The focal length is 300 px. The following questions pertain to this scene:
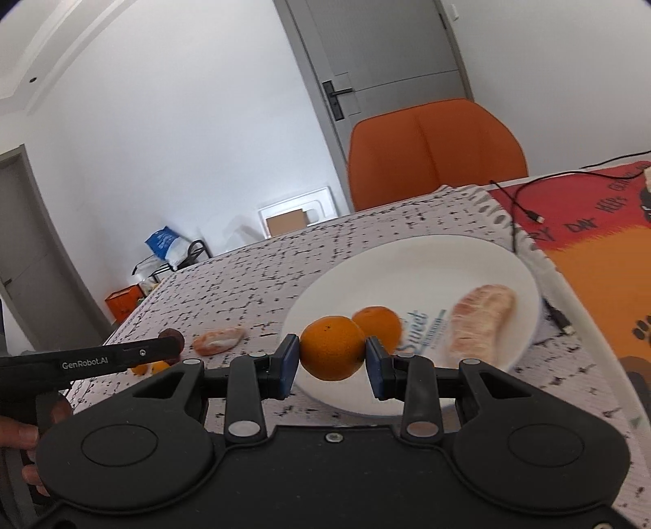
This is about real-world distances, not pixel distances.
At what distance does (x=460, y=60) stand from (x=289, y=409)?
1694mm

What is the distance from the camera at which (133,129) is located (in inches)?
61.43

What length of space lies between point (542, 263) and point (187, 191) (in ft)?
6.52

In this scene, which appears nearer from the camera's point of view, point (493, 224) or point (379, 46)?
point (493, 224)

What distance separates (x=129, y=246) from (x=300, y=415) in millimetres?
2445

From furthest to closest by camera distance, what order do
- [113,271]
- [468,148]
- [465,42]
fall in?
[113,271]
[465,42]
[468,148]

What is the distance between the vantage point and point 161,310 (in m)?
0.44

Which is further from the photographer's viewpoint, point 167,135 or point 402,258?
point 167,135

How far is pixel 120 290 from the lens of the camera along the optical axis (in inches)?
86.59

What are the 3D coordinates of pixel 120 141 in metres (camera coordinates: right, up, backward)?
(-1.505, 0.921, -1.603)

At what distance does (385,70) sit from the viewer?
4.216ft

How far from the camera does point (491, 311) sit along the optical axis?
189 mm

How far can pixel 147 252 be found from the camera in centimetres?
202.9

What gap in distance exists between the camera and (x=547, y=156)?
0.81m

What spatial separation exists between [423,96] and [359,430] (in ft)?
5.40

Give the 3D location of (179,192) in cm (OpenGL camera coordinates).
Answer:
(-102.4, 52.7, -177.8)

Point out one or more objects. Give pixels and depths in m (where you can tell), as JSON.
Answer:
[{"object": "cable", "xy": [533, 216]}, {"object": "plate", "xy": [407, 260], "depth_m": 0.280}]

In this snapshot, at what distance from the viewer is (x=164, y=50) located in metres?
1.28
